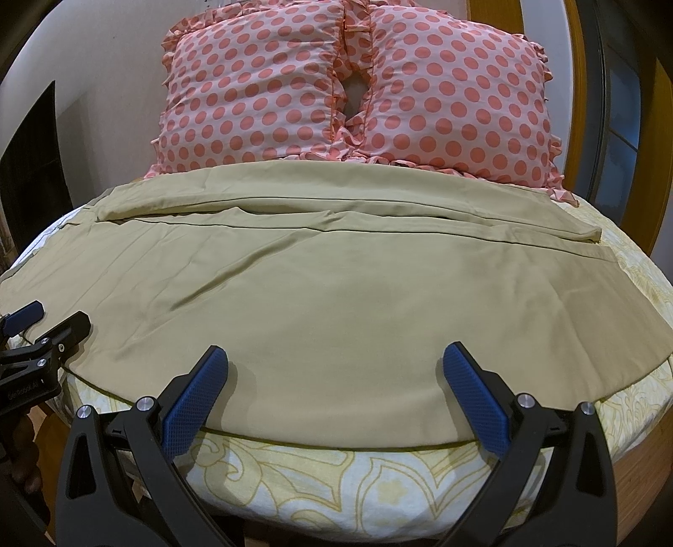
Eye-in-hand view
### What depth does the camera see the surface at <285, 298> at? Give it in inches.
About 6 in.

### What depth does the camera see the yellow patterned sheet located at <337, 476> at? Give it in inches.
About 3 in.

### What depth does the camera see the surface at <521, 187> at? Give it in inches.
About 14 in.

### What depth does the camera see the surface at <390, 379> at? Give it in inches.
About 4 in.

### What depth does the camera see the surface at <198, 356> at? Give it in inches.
About 4 in.

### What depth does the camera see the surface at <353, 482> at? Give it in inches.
About 3 in.

